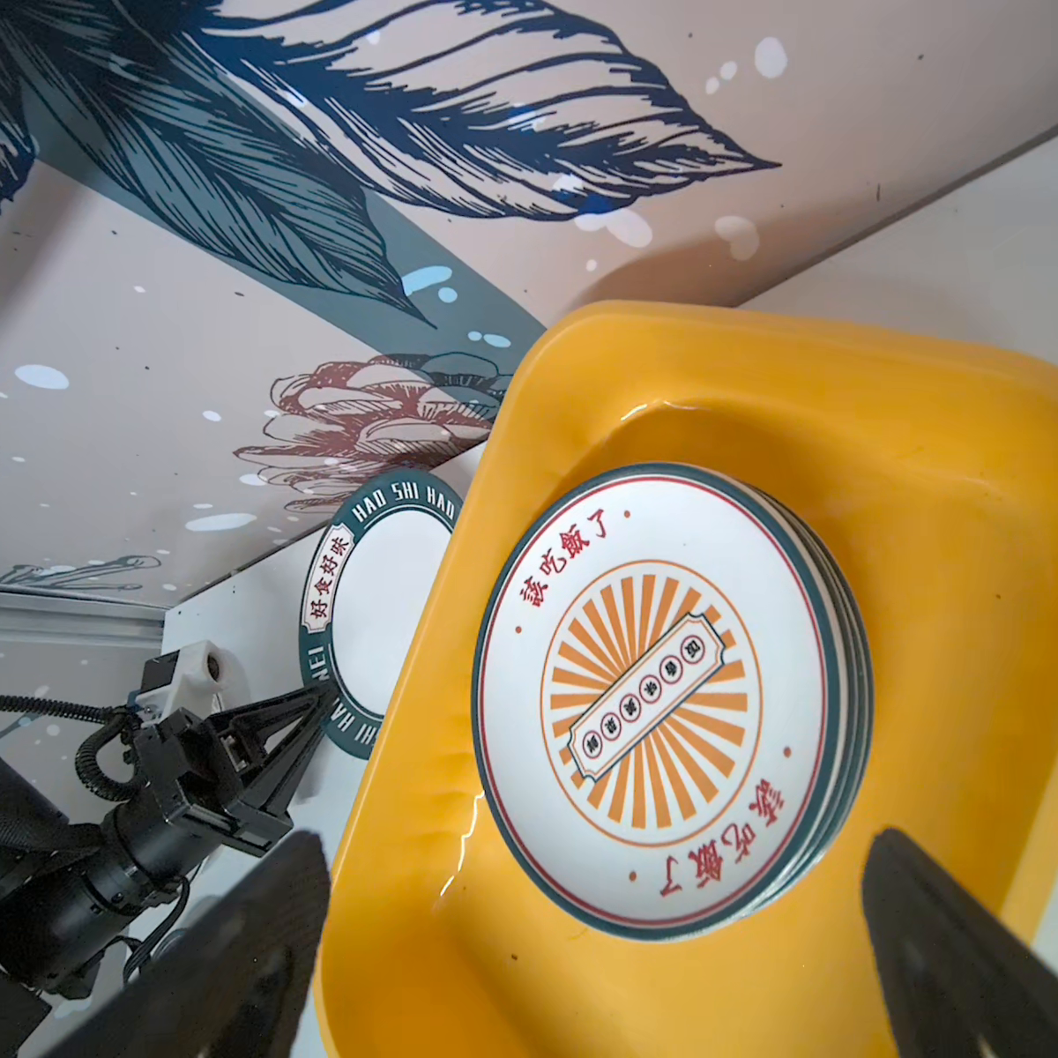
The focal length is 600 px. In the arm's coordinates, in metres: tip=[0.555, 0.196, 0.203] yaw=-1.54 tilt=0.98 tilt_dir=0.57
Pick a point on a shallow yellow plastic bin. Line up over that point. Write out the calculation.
Shallow yellow plastic bin: at (966, 475)
Going straight down, the gripper lands at: (845, 789)
Gap right in the image ≈ 0.050 m
Gap up in the image ≈ 0.105 m
Image right, in the arm's axes = (cos(yaw), sin(yaw)) = (cos(-1.54), sin(-1.54)) = (0.031, -1.000)
Image up, in the arm's axes = (-sin(yaw), cos(yaw)) = (1.000, 0.031)
Move = gap right × image right + gap up × image up = 0.050 × (0.031, -1.000) + 0.105 × (1.000, 0.031) = (0.107, -0.047) m
New position = tip + move = (0.555, 0.196) + (0.107, -0.047) = (0.662, 0.149) m
Length of the move = √(0.107² + (-0.047)²) = 0.117 m
Already lined up (within 0.02 m)? 0.117 ≥ 0.02, so no
